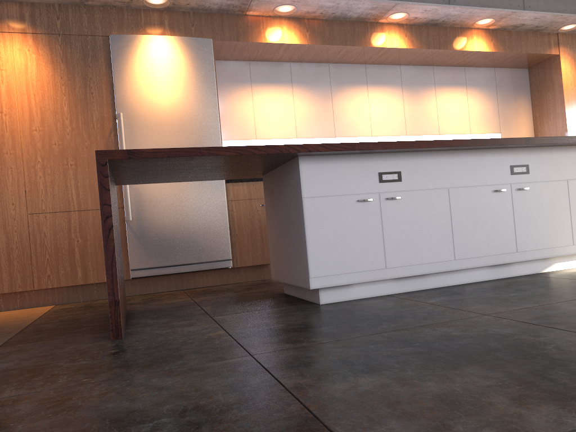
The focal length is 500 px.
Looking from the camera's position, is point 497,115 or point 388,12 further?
point 497,115

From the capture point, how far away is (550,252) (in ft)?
11.8

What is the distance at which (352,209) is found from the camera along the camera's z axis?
309 cm

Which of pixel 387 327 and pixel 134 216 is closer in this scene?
pixel 387 327

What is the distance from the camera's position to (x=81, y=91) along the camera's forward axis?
4556 millimetres

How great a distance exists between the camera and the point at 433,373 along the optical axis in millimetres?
1492

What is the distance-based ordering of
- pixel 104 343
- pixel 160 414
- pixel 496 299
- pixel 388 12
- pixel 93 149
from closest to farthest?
pixel 160 414 → pixel 104 343 → pixel 496 299 → pixel 93 149 → pixel 388 12

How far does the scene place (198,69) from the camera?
15.9ft

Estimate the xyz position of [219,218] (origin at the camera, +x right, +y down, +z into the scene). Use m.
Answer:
(-0.88, -0.08, 4.88)

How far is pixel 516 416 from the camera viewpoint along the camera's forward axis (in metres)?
1.12

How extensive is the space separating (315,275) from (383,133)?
361 cm

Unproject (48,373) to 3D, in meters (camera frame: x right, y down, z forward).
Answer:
(-1.01, 0.57, 1.92)

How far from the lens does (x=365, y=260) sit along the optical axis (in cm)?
311

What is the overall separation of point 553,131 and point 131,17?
5.35 meters

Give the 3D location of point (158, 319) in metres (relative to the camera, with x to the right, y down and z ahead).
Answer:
(-0.93, 0.57, 3.07)

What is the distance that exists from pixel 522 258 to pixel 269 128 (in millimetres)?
3230

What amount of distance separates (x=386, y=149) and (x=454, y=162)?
58 cm

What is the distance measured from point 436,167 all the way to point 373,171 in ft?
1.53

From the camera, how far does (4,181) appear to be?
170 inches

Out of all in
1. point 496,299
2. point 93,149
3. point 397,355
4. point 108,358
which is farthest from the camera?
point 93,149

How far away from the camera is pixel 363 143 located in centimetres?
300

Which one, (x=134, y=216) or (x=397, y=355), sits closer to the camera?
(x=397, y=355)

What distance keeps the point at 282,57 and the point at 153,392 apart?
4.74 metres
